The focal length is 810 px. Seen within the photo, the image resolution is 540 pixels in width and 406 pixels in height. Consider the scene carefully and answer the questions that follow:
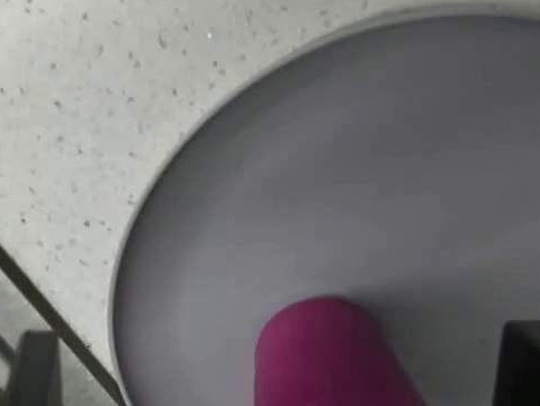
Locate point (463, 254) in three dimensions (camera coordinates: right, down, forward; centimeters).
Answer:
(8.2, 2.3, 37.2)

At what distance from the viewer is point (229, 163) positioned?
0.33 metres

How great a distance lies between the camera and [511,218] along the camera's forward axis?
1.207ft

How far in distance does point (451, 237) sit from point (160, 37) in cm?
15.2

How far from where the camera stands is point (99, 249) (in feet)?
1.14

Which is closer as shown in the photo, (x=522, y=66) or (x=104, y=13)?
(x=104, y=13)

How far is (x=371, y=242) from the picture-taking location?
0.36 m

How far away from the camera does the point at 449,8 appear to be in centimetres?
32.7

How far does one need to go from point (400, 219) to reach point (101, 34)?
14.7 centimetres

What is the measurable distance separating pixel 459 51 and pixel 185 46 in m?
0.10

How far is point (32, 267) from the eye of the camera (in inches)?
13.64

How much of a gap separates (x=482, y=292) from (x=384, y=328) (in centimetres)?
4.5

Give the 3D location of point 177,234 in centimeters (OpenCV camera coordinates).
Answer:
(-3.9, 1.3, 34.2)

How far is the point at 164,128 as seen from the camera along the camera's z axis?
329 millimetres

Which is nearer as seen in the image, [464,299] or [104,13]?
[104,13]

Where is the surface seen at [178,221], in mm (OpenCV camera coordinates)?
(-38, 8, 339)

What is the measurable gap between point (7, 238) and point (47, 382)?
8.85 inches

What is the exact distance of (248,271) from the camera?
36.0 cm

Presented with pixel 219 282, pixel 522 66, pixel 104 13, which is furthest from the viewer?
pixel 219 282

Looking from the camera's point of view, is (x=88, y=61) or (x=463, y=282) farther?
(x=463, y=282)

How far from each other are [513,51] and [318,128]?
7.5 centimetres

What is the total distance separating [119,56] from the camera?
1.030 ft

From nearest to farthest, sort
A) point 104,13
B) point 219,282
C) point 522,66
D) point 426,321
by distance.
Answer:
point 104,13 < point 522,66 < point 219,282 < point 426,321
